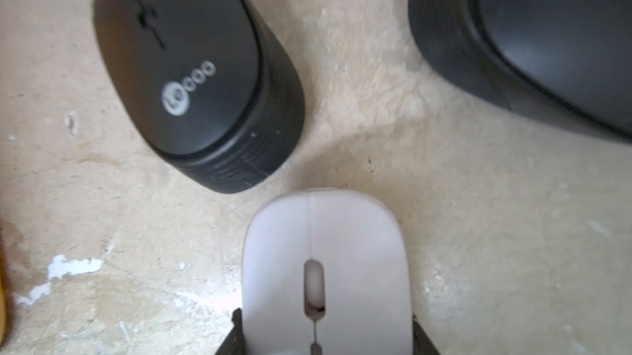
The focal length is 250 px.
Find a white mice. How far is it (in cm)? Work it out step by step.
Location: (314, 309)
Endpoints: (242, 304), (410, 304)
Apparent size = 410 − 242 = 168 px
Real size ≈ 5.0 cm
Distance = focal length × real size / apparent size = 250 × 5.0 / 168 = 7.4 cm
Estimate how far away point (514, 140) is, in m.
0.094
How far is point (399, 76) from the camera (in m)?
0.097
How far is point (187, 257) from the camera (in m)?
0.121
